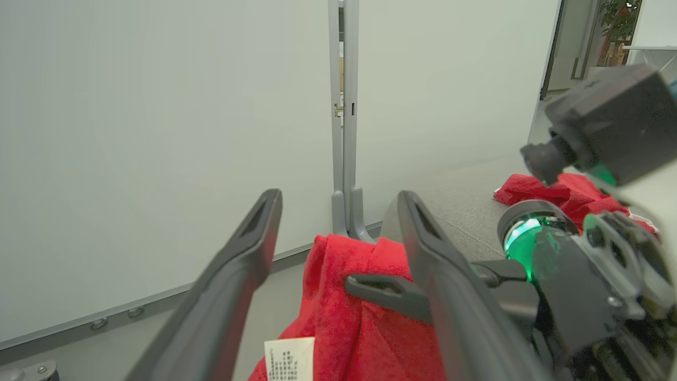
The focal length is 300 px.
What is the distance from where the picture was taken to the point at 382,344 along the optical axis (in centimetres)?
14.7

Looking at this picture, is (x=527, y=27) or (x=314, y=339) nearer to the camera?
(x=314, y=339)

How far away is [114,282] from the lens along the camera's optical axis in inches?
26.41

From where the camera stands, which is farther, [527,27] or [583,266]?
[527,27]

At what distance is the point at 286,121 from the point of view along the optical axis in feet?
2.46

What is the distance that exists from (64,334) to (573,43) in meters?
5.55

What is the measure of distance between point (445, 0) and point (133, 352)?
124.0 cm

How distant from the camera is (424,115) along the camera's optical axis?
971 millimetres

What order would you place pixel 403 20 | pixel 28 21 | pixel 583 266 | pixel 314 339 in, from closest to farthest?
1. pixel 583 266
2. pixel 314 339
3. pixel 28 21
4. pixel 403 20

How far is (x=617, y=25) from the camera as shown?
3.71 meters

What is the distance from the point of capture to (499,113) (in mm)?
1164

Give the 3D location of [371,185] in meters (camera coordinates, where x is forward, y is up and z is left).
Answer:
(0.968, 0.015, -0.107)

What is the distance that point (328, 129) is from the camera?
2.687 ft

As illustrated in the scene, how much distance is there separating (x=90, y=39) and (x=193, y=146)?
0.27m

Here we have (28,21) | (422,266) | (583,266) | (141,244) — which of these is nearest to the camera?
(422,266)

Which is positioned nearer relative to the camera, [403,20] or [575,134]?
[575,134]

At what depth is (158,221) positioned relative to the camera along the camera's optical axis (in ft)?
2.21

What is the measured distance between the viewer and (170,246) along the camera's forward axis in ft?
2.33

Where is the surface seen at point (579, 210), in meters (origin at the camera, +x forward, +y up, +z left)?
(0.423, -0.028, -0.345)

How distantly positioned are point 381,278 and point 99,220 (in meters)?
0.71

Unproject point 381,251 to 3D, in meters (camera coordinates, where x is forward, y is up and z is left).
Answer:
(0.151, -0.031, -0.022)

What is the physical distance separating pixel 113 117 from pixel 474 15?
1.04m

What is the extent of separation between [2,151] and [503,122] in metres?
1.48
